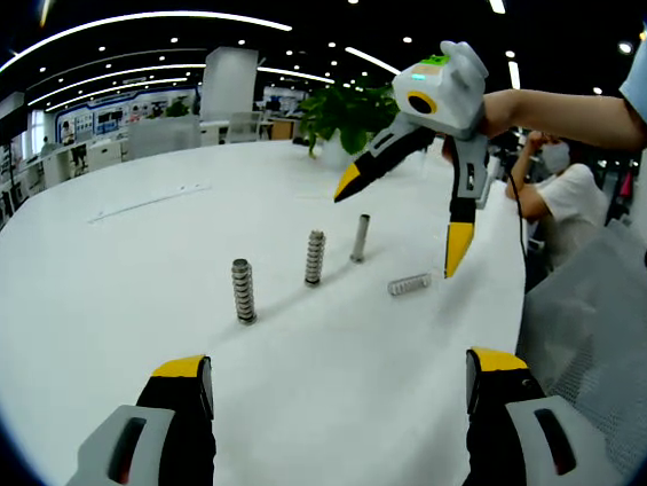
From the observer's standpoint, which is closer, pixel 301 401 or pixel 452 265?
pixel 301 401

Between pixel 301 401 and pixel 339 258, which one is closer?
pixel 301 401

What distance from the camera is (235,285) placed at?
0.175 meters

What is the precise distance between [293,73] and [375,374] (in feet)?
22.340

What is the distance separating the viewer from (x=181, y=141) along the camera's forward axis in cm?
110.4

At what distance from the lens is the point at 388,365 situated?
17.0 cm

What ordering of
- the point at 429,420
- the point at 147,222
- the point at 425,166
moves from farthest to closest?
the point at 425,166, the point at 147,222, the point at 429,420

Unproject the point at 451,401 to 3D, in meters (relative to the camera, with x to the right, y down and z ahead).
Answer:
(0.096, 0.122, 0.137)

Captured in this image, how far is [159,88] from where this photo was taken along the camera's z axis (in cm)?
409.9

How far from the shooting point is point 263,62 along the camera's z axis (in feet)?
16.210

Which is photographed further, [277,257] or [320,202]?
[320,202]

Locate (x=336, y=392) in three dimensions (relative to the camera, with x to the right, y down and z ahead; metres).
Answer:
(0.008, 0.105, 0.148)

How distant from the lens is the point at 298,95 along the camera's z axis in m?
5.542

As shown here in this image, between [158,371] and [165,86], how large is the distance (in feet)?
23.747

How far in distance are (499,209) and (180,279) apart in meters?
0.854

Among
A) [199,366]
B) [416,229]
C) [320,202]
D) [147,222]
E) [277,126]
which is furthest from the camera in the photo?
[277,126]

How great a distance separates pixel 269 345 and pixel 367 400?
0.086m

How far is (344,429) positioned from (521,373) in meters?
0.113

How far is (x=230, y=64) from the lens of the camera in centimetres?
402.5

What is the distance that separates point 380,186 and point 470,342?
1.597 feet

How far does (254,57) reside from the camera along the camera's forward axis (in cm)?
422.4

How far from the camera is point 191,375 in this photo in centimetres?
7.7

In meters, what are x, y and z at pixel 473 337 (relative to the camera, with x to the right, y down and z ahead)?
(0.148, 0.094, 0.195)
